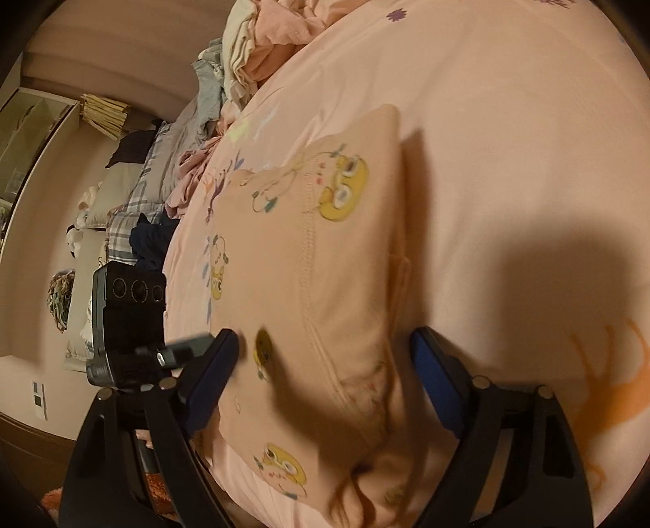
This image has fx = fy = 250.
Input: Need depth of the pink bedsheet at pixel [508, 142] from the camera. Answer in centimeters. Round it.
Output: 8 cm
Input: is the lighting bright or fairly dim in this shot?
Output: it's fairly dim and warm, with soft shadows across the fabric.
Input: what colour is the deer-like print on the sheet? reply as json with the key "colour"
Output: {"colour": "orange"}
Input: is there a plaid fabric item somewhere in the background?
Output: yes, there's a plaid fabric item in the background.
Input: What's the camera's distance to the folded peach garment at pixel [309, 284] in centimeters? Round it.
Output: 10 cm
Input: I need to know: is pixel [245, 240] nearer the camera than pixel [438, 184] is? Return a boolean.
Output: False
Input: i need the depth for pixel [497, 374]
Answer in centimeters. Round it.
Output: 7 cm
